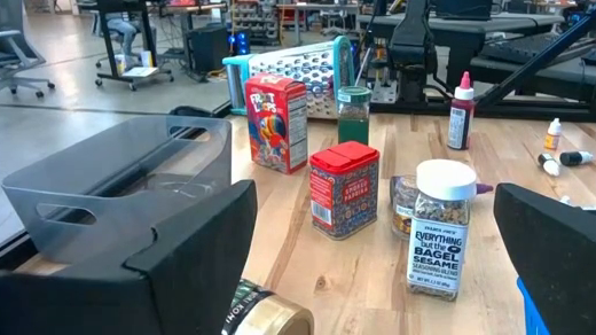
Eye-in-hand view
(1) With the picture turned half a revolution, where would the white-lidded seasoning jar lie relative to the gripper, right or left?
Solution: left
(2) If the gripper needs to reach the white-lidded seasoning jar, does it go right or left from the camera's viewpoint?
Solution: right
